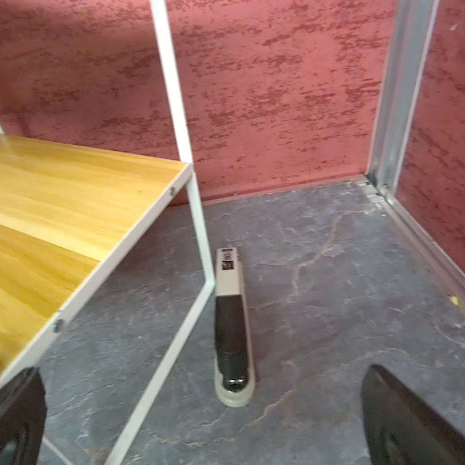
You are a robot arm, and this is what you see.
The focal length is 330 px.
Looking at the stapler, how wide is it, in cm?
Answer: 3.0 centimetres
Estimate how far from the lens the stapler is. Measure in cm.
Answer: 27.7 centimetres
